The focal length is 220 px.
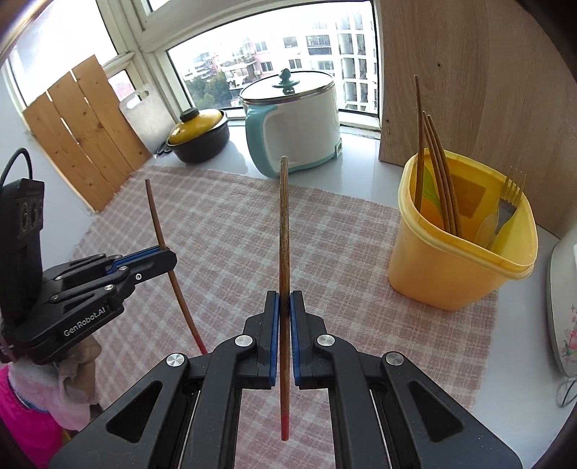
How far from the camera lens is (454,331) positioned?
0.635ft

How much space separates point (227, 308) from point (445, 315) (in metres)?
0.28

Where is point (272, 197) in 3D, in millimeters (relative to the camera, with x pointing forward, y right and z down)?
(369, -20, -72)

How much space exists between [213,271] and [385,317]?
241 millimetres

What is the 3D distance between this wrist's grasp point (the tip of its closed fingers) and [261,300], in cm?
15.3

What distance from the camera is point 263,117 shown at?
0.28m

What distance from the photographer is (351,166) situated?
0.38m

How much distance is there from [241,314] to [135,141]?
64.9cm

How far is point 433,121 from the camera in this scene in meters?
0.26

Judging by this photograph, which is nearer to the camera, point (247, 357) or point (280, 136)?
point (247, 357)

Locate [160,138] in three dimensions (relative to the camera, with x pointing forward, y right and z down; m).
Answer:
(0.615, -0.424, -0.346)

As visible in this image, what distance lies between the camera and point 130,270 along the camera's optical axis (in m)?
0.14

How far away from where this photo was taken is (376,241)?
0.28 m

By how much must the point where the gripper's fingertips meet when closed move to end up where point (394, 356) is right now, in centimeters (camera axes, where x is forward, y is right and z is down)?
(-6.4, 3.9, 0.6)

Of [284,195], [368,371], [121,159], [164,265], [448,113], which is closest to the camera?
[368,371]

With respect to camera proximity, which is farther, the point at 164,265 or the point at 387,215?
the point at 387,215

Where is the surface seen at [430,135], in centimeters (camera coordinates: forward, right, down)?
(16.1, 13.9, -10.0)

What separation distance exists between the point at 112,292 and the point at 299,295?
11.5 centimetres

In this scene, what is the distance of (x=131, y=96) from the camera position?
18.11 inches

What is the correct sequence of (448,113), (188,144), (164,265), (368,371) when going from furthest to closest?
(188,144) > (448,113) > (164,265) > (368,371)

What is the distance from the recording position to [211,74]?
513 millimetres

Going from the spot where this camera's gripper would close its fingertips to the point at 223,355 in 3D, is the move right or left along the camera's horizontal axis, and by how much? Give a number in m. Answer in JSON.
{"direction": "left", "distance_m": 0.023}

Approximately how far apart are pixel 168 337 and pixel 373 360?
0.30m

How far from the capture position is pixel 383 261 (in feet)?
0.88

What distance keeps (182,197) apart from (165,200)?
0.05m

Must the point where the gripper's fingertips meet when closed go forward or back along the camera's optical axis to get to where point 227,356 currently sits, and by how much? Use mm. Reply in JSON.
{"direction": "back", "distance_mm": 59}

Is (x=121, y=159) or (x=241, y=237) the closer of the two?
(x=241, y=237)
